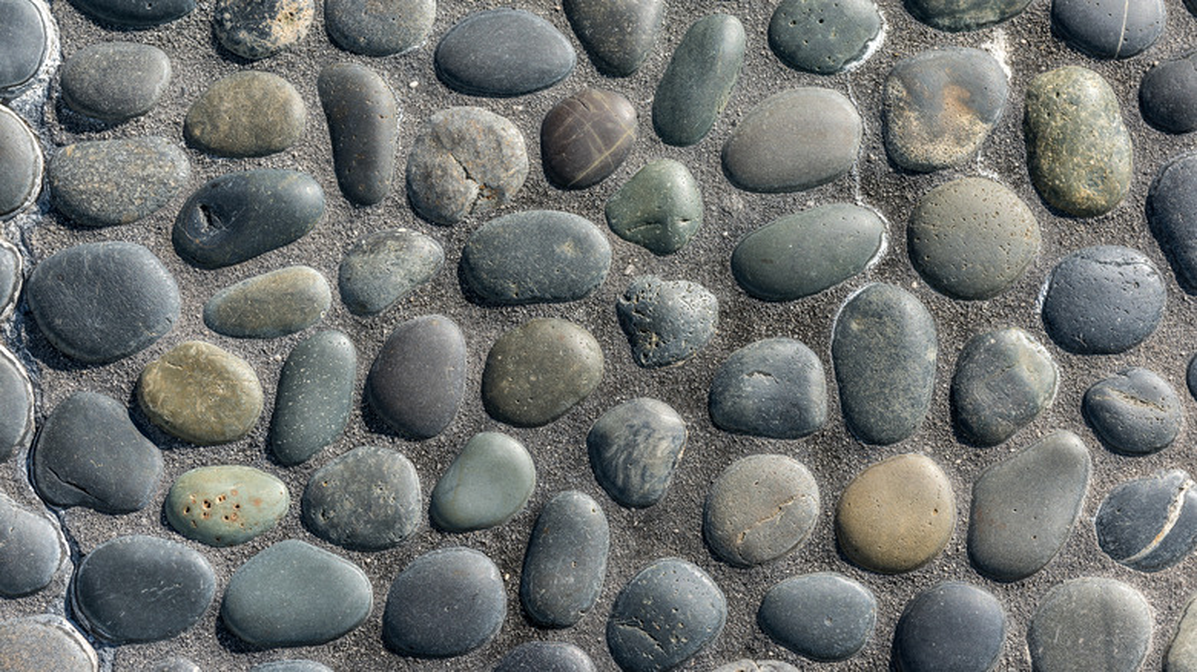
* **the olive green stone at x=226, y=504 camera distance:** 51.6 centimeters
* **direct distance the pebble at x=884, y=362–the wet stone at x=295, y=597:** 25.4 centimeters
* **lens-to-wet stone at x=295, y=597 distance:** 51.5 centimeters
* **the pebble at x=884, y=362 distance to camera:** 51.5 centimeters
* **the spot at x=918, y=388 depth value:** 51.5 centimeters
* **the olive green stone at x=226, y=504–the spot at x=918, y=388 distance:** 28.2 centimeters
